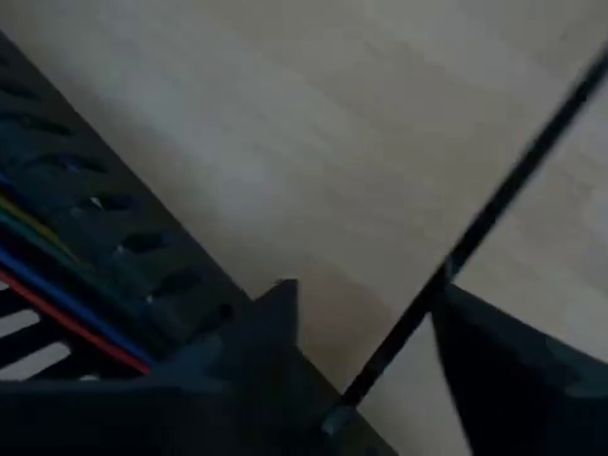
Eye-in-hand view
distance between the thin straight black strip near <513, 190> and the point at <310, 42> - 3.1 in
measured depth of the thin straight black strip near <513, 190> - 4.8 in
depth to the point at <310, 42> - 5.1 in
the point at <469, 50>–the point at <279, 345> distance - 4.0 in
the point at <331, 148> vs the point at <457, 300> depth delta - 1.6 in
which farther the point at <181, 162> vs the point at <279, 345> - the point at <181, 162>
